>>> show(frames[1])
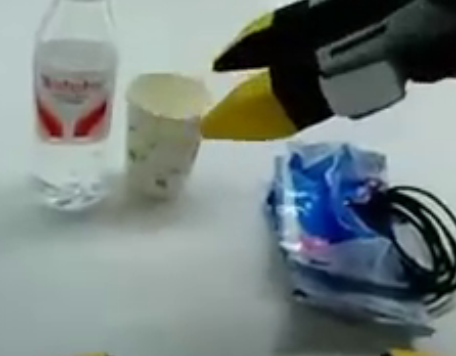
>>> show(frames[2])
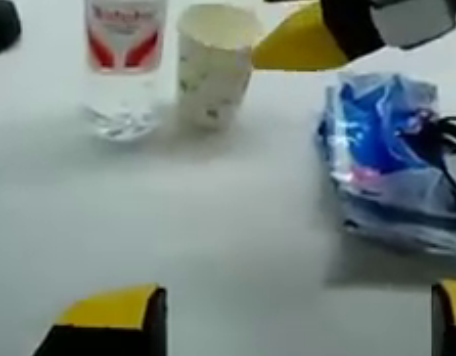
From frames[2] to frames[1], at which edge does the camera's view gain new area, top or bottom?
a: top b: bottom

a

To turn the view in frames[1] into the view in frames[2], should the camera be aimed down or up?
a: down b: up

a

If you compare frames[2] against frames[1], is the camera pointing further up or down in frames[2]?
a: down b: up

a

